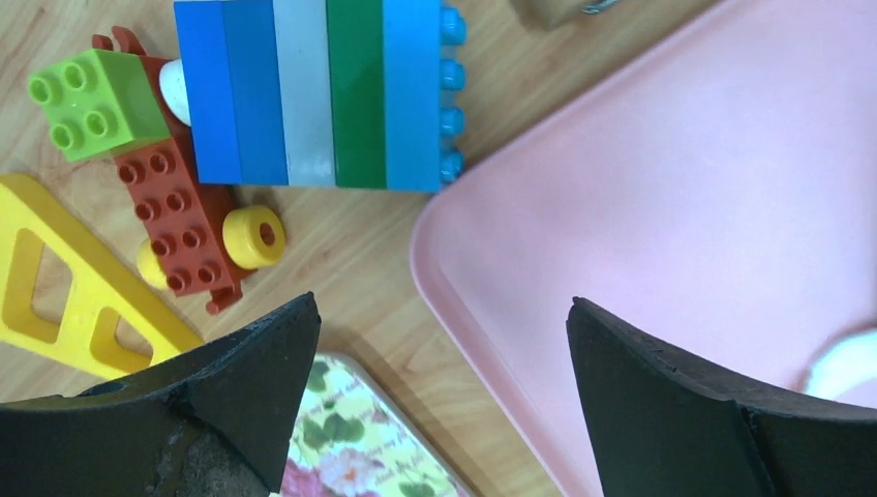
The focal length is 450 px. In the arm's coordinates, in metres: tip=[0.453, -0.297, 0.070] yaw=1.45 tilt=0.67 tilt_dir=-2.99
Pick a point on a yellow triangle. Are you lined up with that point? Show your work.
Yellow triangle: at (111, 294)
Spot straight below the gripper: (466, 265)
Gap right in the image ≈ -0.175 m
Gap up in the image ≈ -0.023 m
Image right, in the arm's axes = (cos(yaw), sin(yaw)) = (cos(1.45), sin(1.45)) = (0.121, 0.993)
Image up, in the arm's axes = (-sin(yaw), cos(yaw)) = (-0.993, 0.121)
Move = gap right × image right + gap up × image up = -0.175 × (0.121, 0.993) + (-0.023) × (-0.993, 0.121) = (0.002, -0.177) m
New position = tip + move = (0.453, -0.297) + (0.002, -0.177) = (0.455, -0.474) m
Length of the move = √(0.002² + (-0.177)²) = 0.177 m
Lined up (within 0.02 m)? 0.177 ≥ 0.02, so no
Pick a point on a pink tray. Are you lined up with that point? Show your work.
Pink tray: at (677, 204)
Spot straight below the gripper: (466, 265)
Gap right in the image ≈ 0.082 m
Gap up in the image ≈ 0.030 m
Image right, in the arm's axes = (cos(yaw), sin(yaw)) = (cos(1.45), sin(1.45)) = (0.121, 0.993)
Image up, in the arm's axes = (-sin(yaw), cos(yaw)) = (-0.993, 0.121)
Move = gap right × image right + gap up × image up = 0.082 × (0.121, 0.993) + 0.030 × (-0.993, 0.121) = (-0.020, 0.085) m
New position = tip + move = (0.453, -0.297) + (-0.020, 0.085) = (0.433, -0.212) m
Length of the move = √((-0.020)² + 0.085²) = 0.087 m
Lined up (within 0.02 m)? 0.087 ≥ 0.02, so no
